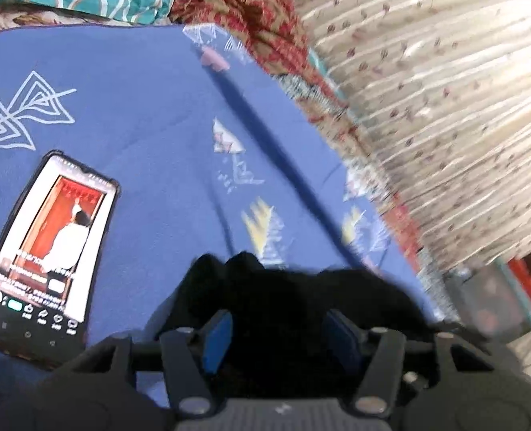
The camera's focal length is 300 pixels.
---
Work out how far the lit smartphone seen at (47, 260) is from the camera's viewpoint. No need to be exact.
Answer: The lit smartphone seen at (47, 260) lies at roughly 154 mm from the camera.
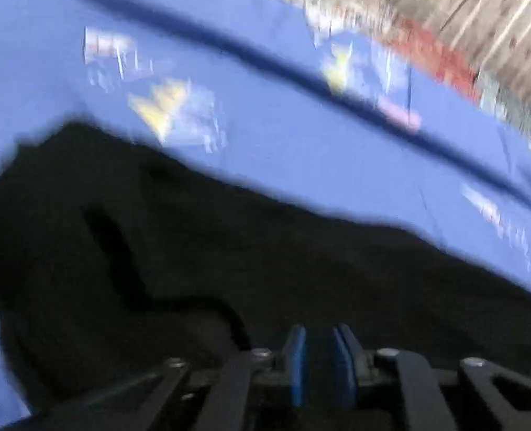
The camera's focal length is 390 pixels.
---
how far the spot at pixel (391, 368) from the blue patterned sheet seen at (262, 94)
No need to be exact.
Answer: The actual distance between the spot at pixel (391, 368) and the blue patterned sheet seen at (262, 94) is close to 460 mm.
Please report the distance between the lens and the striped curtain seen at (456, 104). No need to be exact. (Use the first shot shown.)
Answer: Looking through the camera, the striped curtain seen at (456, 104) is about 1174 mm away.
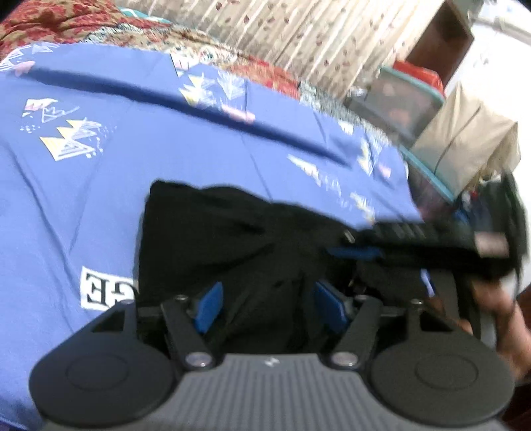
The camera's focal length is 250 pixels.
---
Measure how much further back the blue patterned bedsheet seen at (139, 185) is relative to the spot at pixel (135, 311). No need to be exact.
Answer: Depth-wise, the blue patterned bedsheet seen at (139, 185) exceeds the spot at pixel (135, 311) by 180 mm.
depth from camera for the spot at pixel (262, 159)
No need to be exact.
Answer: In camera coordinates, the spot at pixel (262, 159) has a depth of 485 mm.
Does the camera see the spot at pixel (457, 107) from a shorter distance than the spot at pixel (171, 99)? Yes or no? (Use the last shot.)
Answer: No
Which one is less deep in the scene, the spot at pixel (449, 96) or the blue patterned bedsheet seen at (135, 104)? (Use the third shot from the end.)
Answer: When the spot at pixel (449, 96) and the blue patterned bedsheet seen at (135, 104) are compared by distance to the camera, the closer is the blue patterned bedsheet seen at (135, 104).
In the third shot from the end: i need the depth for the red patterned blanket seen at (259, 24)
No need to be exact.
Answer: Relative to the camera, the red patterned blanket seen at (259, 24) sits at a depth of 744 mm.
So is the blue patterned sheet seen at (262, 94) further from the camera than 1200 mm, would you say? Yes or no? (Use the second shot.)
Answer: No
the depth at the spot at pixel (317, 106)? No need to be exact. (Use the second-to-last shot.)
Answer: The distance between the camera and the spot at pixel (317, 106) comes out to 558 mm.
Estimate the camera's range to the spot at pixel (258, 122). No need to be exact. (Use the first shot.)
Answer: Looking through the camera, the spot at pixel (258, 122) is about 604 mm away.
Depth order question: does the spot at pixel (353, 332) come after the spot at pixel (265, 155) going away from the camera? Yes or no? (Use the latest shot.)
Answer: No
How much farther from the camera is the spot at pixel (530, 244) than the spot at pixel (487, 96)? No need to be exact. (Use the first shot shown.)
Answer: From the camera, the spot at pixel (530, 244) is more distant than the spot at pixel (487, 96) by 224 mm.
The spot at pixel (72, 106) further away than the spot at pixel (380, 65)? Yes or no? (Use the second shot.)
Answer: No
